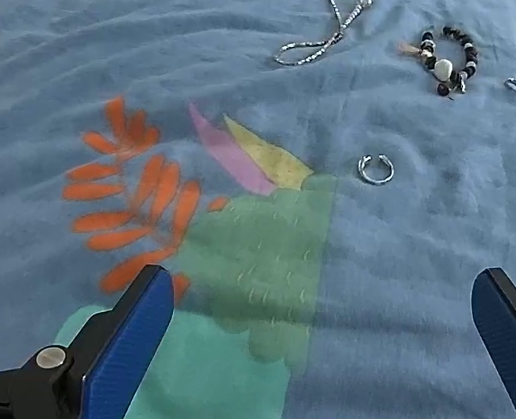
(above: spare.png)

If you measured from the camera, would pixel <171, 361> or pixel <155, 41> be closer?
Pixel <171, 361>.
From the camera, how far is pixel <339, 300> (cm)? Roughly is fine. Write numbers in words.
Twenty-one centimetres.
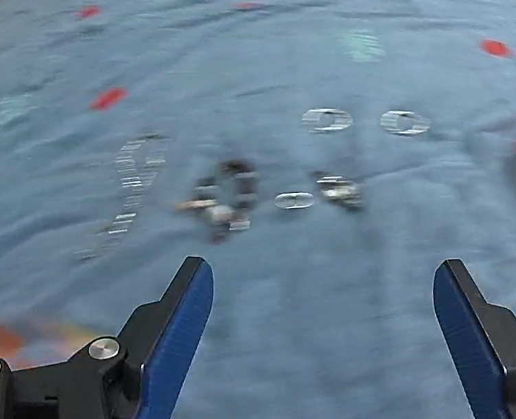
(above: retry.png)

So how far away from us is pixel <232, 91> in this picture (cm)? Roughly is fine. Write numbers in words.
Fifty centimetres.
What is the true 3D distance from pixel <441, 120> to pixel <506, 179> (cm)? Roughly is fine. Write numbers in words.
Ten centimetres.
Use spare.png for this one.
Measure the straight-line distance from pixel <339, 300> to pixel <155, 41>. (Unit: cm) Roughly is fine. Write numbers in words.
Twenty-four centimetres.
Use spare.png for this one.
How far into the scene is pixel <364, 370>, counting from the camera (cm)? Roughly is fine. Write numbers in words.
Nineteen centimetres.
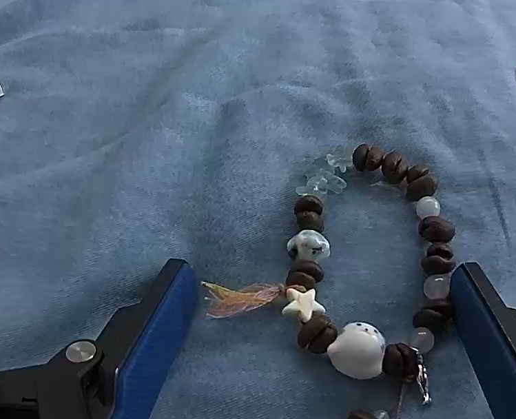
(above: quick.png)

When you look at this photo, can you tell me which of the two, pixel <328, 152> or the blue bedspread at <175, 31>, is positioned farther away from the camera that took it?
The blue bedspread at <175, 31>.
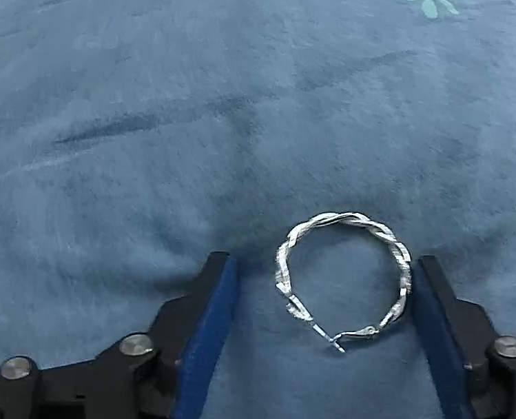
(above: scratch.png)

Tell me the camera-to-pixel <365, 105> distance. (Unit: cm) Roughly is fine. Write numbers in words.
Fourteen centimetres.
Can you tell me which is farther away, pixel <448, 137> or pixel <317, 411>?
Pixel <448, 137>.
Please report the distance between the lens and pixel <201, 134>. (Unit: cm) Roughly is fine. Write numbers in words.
Fourteen centimetres.
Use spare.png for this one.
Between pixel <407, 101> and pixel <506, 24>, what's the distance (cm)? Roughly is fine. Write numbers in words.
Nineteen centimetres.
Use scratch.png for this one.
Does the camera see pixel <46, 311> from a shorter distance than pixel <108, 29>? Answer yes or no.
Yes.
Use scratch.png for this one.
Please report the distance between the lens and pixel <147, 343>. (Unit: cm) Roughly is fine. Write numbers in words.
Eight centimetres.
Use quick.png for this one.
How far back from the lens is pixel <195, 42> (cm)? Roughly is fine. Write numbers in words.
Seventeen centimetres.
